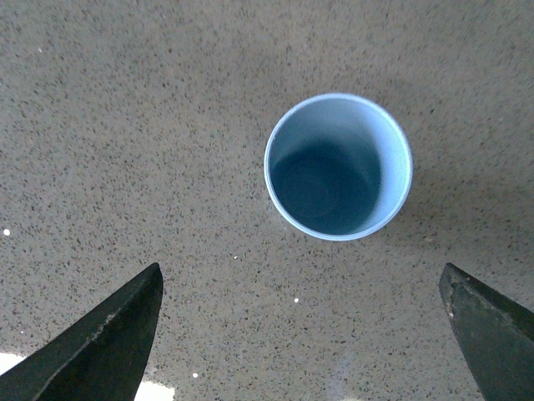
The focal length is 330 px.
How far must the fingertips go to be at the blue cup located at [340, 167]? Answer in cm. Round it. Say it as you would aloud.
Eighteen centimetres
